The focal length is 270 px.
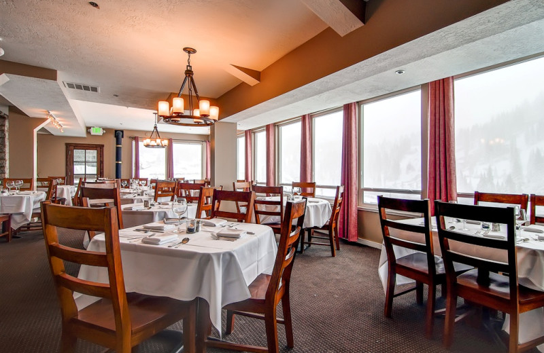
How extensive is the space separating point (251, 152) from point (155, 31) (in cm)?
575

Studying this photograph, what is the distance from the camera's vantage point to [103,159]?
33.3 ft

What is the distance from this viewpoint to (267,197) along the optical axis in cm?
450

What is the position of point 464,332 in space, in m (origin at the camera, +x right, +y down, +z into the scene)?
(1.49, 1.21, 2.10)

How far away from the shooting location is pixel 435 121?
12.9 feet

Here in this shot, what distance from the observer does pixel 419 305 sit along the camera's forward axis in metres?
2.54

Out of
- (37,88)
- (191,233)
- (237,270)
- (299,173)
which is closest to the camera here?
(237,270)

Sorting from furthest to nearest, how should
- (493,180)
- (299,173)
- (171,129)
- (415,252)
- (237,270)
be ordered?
(171,129) → (299,173) → (493,180) → (415,252) → (237,270)

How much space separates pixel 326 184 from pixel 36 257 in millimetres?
5247

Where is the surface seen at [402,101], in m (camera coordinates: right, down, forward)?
(2.25, -1.29, 4.64)

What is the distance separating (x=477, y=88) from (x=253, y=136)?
6.01 m

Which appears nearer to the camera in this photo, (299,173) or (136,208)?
(136,208)

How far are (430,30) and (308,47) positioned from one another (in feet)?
4.95

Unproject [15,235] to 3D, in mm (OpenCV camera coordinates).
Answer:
(-4624, 1062, 4871)

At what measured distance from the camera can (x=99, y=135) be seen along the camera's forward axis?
10078 mm

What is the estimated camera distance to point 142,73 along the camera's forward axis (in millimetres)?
4281

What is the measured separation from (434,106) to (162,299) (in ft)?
13.8

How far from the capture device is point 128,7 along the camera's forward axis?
2607 millimetres

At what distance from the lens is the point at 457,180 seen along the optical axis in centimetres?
391

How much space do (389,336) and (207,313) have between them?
4.59 ft

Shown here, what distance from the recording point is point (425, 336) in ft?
6.68

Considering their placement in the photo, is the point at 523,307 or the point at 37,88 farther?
the point at 37,88

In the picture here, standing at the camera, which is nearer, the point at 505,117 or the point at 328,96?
the point at 505,117
